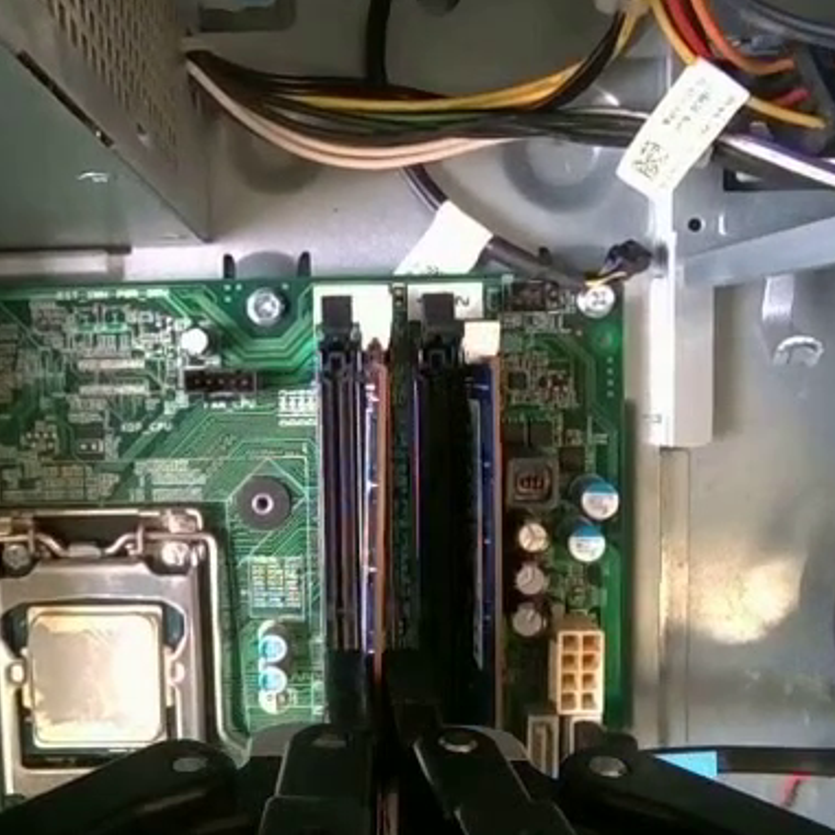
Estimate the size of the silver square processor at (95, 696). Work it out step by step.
True span ≈ 3.2 cm
Opposite edges: (95, 608), (95, 748)
Span in the image = 748 - 608 = 140 px
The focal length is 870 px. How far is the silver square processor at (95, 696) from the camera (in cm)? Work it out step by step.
Distance = focal length * true span / span in the image = 870 * 3.2 / 140 = 19.9 cm
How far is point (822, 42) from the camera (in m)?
0.113
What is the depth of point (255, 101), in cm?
17.6
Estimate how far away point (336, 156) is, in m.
0.182
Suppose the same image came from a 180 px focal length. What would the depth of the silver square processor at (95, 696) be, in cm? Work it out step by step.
Distance = focal length * true span / span in the image = 180 * 3.2 / 140 = 4.1 cm
